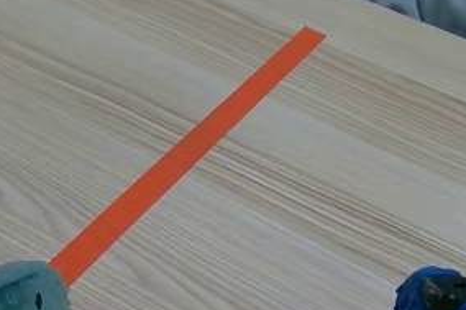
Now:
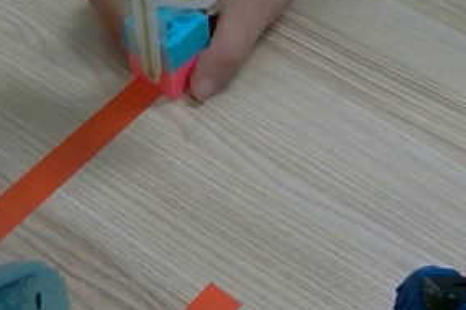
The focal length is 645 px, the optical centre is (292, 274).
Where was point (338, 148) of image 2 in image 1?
[296, 287]
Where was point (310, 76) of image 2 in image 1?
[265, 213]
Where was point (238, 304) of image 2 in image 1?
out of view
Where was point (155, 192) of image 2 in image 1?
out of view
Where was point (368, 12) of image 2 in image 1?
[318, 145]
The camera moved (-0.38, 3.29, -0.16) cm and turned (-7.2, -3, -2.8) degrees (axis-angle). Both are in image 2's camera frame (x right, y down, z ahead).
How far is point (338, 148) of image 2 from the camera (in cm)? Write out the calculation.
In image 1: (296, 287)
Lens distortion: small
With the camera's turn undone = (296, 287) rotated by (7.2, 3, 2.8) degrees = (331, 207)
Disparity in y = 207 - 148 = 59 px
Pixels from centre = 207 - 274 = -67 px
Depth = (focal length · move down - pixels from centre · move ahead) / disparity = (645 · 3.29 - (-67) · (-0.16)) / 59 = (2122.05 - 10.72) / 59 = 2111.33 / 59 = 35.8 cm
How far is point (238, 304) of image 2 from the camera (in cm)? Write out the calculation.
In image 1: out of view, so can't triangulate
Depth ≈ 30.7 cm
